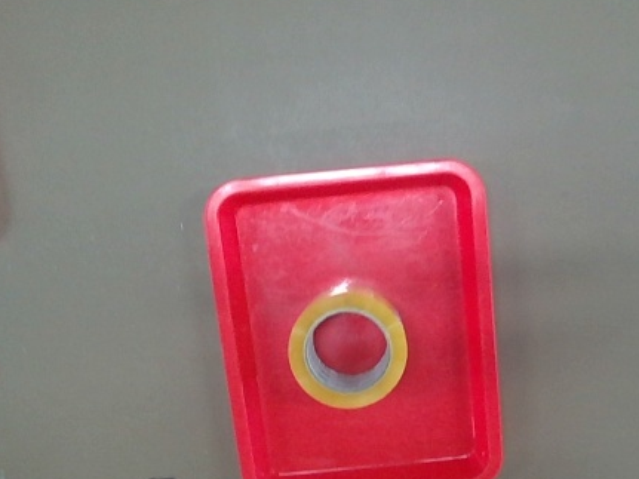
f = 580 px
- What's the grasp width for the tape located at (344, 390)? Use millimeters.
- A gripper closing on the tape located at (344, 390) needs an opening of about 111 mm.
- distance camera the red tray located at (363, 249)
Use millimeters.
- The red tray located at (363, 249) lies at roughly 572 mm from the camera.
- Range to the tape located at (344, 390)? Use millimeters.
- From the lens, the tape located at (344, 390) is about 547 mm away.
